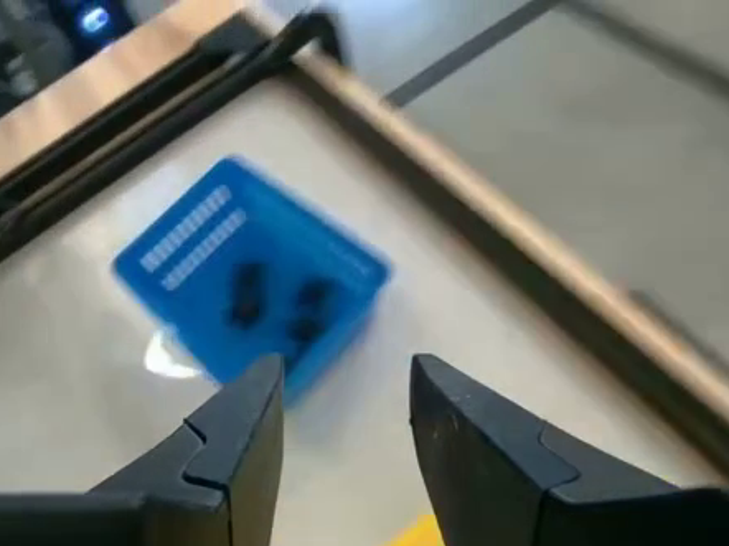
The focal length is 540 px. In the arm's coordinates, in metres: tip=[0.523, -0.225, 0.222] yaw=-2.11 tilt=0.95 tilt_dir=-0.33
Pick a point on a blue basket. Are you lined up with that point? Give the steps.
Blue basket: at (236, 228)
Where the gripper would land, going straight down: (440, 538)
Error right in the image ~ -0.123 m
Error up in the image ~ 0.217 m
Image right, in the arm's axes = (cos(yaw), sin(yaw)) = (cos(-2.11), sin(-2.11)) = (-0.513, -0.858)
Image up, in the arm's axes = (-sin(yaw), cos(yaw)) = (0.858, -0.513)
Move = error right * image right + error up * image up = -0.123 * (-0.513, -0.858) + 0.217 * (0.858, -0.513) = (0.249, -0.006) m
Target = tip + move = (0.523, -0.225) + (0.249, -0.006) = (0.772, -0.231) m
Distance to move = sqrt(0.249**2 + (-0.006)**2) = 0.249 m
Lined up (within 0.02 m)? 0.249 >= 0.02, so no
